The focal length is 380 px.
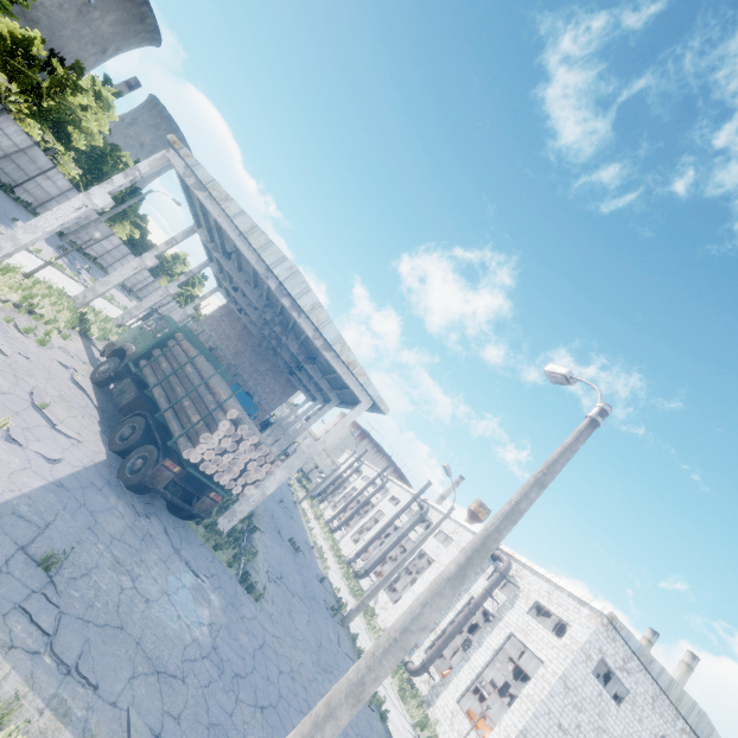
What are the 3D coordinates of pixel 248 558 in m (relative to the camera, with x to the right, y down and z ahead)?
(-4.67, 7.33, 14.76)

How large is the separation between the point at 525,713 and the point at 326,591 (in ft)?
39.5

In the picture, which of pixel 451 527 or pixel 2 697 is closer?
pixel 2 697

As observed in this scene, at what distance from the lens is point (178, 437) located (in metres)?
10.5

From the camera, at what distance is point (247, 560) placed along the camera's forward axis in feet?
48.4

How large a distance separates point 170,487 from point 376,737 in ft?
37.9

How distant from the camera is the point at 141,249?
55.0m

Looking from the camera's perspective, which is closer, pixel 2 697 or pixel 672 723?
pixel 2 697

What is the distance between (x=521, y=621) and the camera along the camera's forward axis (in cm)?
2396

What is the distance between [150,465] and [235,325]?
26.5 meters

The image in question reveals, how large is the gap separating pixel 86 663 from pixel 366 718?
12.4 meters

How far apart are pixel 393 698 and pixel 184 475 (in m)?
16.8

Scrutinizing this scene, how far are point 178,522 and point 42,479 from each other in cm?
500

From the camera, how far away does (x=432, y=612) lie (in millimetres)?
5627

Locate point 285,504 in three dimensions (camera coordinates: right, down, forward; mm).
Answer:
(-7648, 12402, 34752)

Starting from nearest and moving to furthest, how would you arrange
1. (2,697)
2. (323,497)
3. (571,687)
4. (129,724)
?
(2,697) → (129,724) → (571,687) → (323,497)

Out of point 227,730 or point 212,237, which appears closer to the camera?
point 227,730

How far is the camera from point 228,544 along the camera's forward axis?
13.3 meters

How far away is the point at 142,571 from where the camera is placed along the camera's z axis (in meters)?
8.55

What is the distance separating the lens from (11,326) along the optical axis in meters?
11.8

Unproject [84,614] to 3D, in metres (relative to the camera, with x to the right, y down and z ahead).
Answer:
(-4.69, 4.04, 6.30)

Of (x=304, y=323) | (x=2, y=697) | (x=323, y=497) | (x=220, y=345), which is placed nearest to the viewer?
(x=2, y=697)

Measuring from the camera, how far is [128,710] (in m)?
5.59
